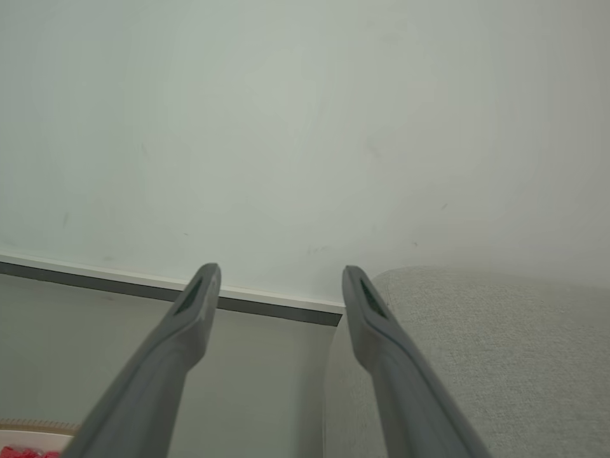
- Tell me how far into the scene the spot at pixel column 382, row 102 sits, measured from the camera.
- 53.8 cm
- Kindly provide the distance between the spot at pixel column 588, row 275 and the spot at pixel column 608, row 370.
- 53.3 cm
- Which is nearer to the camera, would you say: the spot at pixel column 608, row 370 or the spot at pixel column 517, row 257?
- The spot at pixel column 608, row 370
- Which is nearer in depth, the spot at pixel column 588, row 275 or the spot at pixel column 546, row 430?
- The spot at pixel column 546, row 430
